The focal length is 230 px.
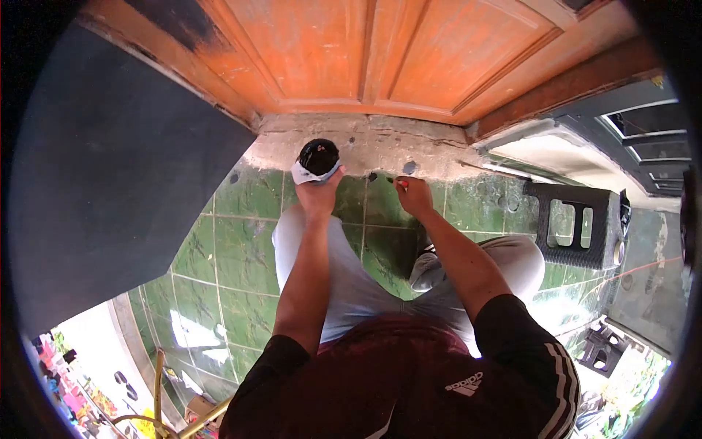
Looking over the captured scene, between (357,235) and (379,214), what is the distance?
10.7 centimetres

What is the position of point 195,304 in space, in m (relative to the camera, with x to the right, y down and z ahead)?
(-0.760, 0.399, 0.843)

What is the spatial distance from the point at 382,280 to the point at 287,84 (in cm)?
73.9

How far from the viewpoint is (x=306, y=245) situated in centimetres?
46.4

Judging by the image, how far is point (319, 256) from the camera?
461mm

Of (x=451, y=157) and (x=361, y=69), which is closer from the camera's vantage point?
(x=361, y=69)

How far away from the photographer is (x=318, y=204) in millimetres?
466

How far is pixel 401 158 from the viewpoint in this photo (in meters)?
0.76

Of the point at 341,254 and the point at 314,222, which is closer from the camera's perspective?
the point at 314,222

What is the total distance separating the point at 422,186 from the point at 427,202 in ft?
0.15

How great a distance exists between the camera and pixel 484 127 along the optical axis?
619 millimetres

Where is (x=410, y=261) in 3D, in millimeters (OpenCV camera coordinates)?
(213, 147, 810)

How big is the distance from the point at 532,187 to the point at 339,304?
93.7 centimetres

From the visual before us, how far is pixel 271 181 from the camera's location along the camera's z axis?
0.79 meters

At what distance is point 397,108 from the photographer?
27.68 inches

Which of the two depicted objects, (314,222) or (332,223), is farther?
(332,223)

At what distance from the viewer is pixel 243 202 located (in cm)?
79.5

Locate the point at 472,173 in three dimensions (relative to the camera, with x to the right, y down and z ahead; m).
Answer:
(0.479, -0.193, 0.795)

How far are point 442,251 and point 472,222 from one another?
18.12 inches

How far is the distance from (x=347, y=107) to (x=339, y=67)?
0.27 metres

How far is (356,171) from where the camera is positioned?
0.78 meters
